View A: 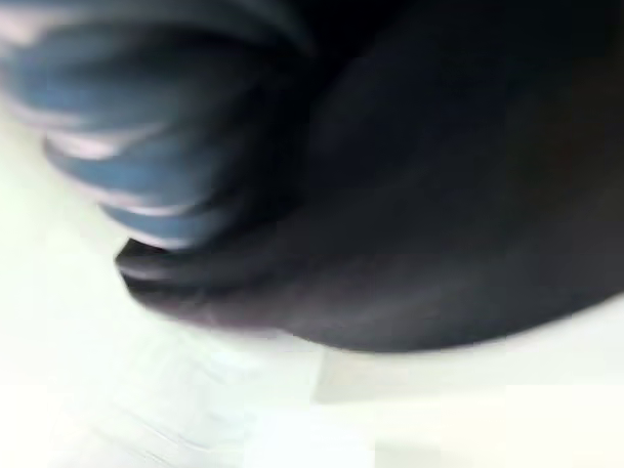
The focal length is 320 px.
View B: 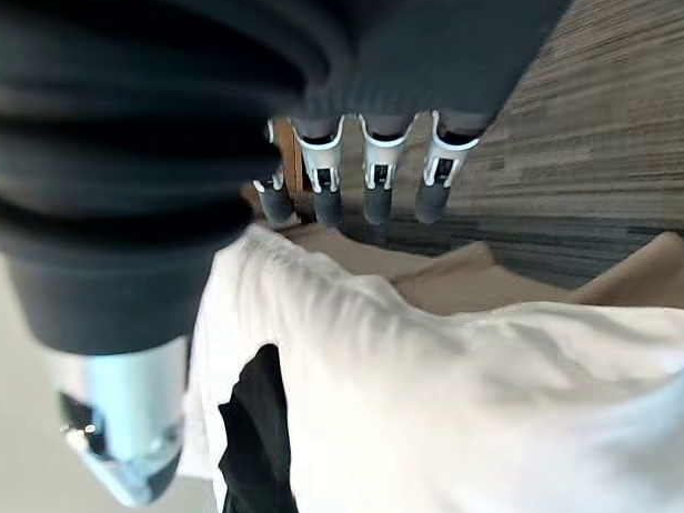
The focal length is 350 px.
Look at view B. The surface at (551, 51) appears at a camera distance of 903 mm.
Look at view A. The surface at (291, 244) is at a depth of 72 mm.
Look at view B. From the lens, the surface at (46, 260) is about 65 mm away.
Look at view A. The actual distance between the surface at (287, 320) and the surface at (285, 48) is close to 58 mm.
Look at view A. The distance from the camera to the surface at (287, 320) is 79 mm.
